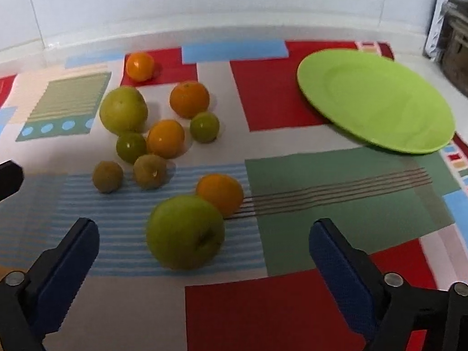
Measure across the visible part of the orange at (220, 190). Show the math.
True span: about 3.5 cm
Edges: (203, 175), (240, 207)
Span in pixels = sqrt((240 - 203)^2 + (207 - 175)^2) = 49 px
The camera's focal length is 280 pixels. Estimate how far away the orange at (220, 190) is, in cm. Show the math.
Depth = focal length * true span / span in pixels = 280 * 3.5 / 49 = 20.0 cm
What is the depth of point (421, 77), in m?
0.315
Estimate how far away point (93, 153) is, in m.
0.266
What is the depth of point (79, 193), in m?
0.228
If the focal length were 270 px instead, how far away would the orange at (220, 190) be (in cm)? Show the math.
Depth = focal length * true span / span in pixels = 270 * 3.5 / 49 = 19.3 cm
